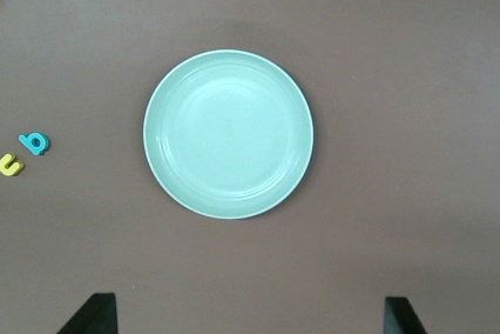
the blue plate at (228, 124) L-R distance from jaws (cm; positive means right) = -5.3
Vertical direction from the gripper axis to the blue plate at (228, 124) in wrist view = up
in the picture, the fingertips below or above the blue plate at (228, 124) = below
